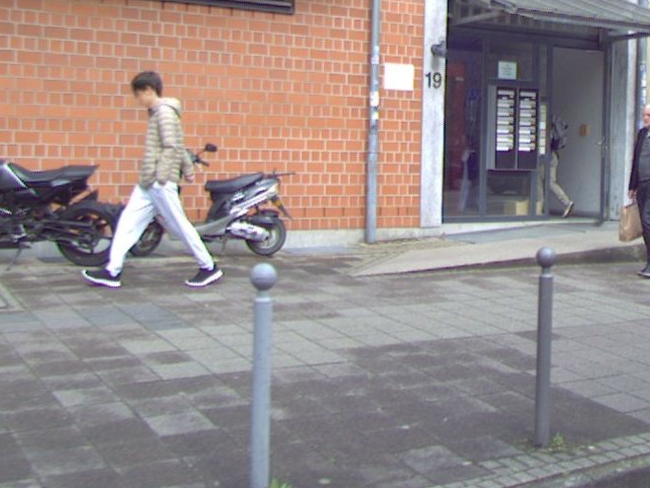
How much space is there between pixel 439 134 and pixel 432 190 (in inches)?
106

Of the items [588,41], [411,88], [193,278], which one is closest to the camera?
[193,278]

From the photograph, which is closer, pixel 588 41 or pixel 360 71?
pixel 360 71

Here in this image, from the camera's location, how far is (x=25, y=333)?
6.80 metres

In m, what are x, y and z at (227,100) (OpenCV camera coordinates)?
(-1.04, -1.51, 10.89)

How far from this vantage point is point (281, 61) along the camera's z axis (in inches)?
438

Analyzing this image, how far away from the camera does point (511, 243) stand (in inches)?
449

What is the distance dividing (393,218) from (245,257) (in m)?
2.45

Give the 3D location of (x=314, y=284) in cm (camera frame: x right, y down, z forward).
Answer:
(-8, 34, 885)

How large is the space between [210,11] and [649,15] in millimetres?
5405

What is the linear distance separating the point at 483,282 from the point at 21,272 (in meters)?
4.06

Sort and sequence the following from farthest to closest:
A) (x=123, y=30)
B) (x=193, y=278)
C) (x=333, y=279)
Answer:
(x=123, y=30) → (x=333, y=279) → (x=193, y=278)

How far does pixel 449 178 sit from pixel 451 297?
21.3 ft

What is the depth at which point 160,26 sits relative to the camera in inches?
413

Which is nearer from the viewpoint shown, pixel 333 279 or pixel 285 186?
pixel 333 279

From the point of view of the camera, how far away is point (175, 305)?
7.72 meters

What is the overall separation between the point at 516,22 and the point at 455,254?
3.96 m

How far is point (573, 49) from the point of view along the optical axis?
1447 centimetres

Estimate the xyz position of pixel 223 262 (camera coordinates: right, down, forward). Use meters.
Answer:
(-0.94, 0.16, 9.78)

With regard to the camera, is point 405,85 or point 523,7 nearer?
point 523,7

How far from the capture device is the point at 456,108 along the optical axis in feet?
48.1

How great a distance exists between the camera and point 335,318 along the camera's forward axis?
24.3ft

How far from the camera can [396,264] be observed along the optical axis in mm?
9991
